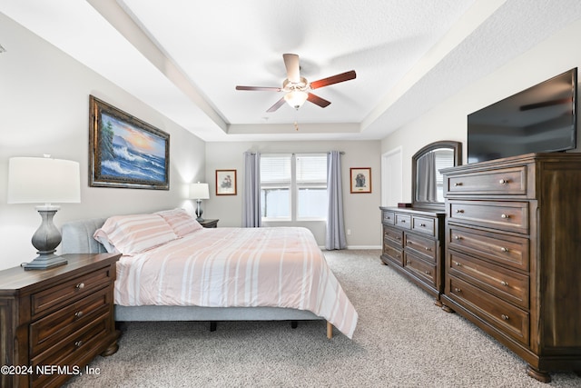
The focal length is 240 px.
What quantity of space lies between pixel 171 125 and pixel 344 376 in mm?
3862

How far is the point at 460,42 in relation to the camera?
6.29 feet

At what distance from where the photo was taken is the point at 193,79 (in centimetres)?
288

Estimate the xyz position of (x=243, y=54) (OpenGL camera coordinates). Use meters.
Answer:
(-0.47, 1.40, -2.38)

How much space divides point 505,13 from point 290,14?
1.49 m

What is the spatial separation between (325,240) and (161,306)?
377 cm

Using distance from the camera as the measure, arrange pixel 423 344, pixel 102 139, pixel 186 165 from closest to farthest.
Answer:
pixel 423 344 → pixel 102 139 → pixel 186 165

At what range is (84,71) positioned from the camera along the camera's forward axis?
2.18 metres

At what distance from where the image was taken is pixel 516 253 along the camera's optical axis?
5.41 feet

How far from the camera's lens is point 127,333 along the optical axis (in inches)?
80.8

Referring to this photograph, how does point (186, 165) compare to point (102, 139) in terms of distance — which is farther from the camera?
point (186, 165)

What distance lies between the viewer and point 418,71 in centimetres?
256

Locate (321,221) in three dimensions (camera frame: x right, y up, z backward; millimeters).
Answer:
(700, -609, -5285)

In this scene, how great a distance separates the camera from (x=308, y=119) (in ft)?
14.6

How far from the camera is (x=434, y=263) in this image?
2.63 meters

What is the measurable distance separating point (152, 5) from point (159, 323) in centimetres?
267

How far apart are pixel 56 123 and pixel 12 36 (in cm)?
59

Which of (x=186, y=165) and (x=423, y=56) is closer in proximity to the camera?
(x=423, y=56)

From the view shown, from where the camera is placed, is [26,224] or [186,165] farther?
[186,165]

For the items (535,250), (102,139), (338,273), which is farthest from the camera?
(338,273)

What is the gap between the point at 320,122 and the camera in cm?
464

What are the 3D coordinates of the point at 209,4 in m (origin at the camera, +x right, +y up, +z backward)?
(-0.60, 1.40, -1.75)

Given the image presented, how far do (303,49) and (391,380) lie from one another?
2.79 meters
